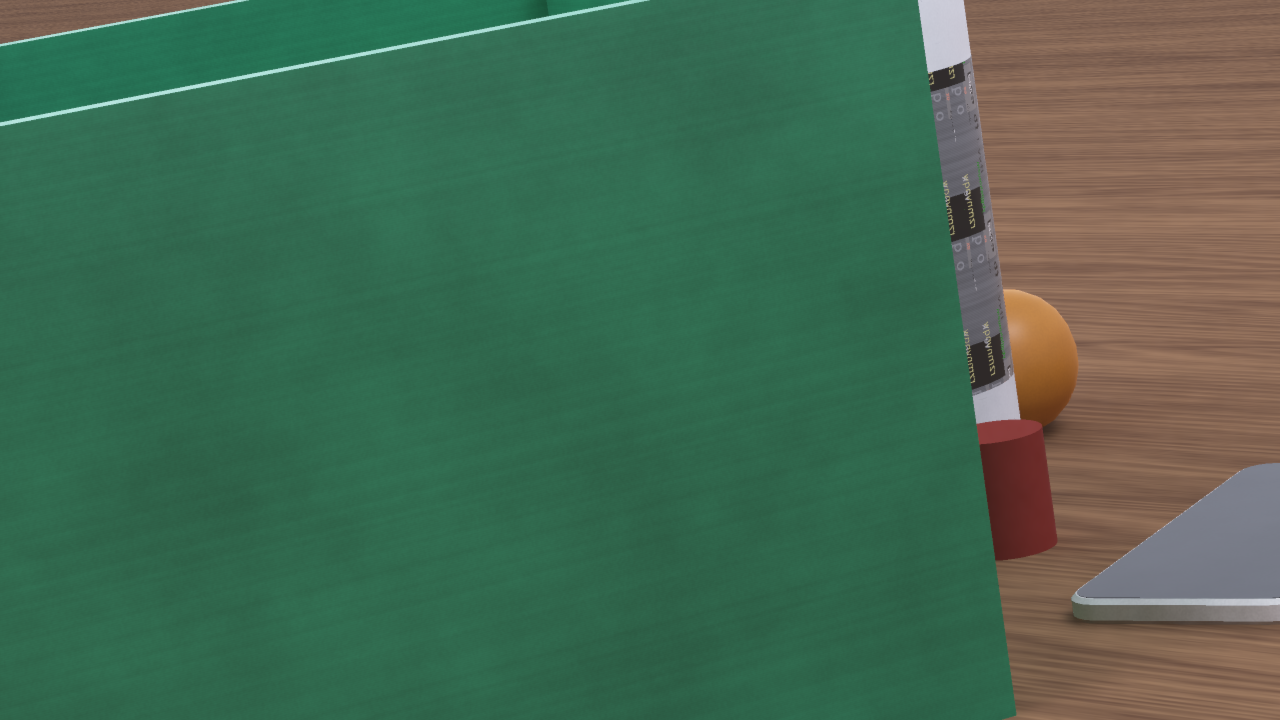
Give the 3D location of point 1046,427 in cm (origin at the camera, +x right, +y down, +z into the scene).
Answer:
(15.5, 2.6, 138.1)

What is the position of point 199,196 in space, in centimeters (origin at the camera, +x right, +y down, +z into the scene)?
(-11.2, -4.1, 91.5)

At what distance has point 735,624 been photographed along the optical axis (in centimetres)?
99.0

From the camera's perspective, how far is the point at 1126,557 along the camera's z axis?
1.147m

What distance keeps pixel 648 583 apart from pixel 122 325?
0.164 meters

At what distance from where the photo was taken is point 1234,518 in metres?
1.173

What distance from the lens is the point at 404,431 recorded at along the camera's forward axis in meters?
0.944

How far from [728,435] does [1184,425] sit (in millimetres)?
409

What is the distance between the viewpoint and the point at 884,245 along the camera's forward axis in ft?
3.263

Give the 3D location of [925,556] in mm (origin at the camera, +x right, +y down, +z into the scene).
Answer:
(80, 55, 1011)

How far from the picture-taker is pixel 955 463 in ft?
3.318

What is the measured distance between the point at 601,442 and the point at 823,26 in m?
0.128

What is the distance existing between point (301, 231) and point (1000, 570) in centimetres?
34.6

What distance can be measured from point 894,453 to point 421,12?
0.920 ft

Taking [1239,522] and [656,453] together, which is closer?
[656,453]

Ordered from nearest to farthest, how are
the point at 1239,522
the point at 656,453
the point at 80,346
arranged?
1. the point at 80,346
2. the point at 656,453
3. the point at 1239,522

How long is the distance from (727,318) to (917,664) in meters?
0.117

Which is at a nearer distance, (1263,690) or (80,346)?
(80,346)

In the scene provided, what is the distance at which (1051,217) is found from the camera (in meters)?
1.848

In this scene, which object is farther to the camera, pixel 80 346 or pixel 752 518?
pixel 752 518

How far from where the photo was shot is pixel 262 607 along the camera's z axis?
0.934 metres

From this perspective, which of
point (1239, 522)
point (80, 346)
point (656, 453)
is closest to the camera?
point (80, 346)

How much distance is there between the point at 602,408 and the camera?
38.04 inches
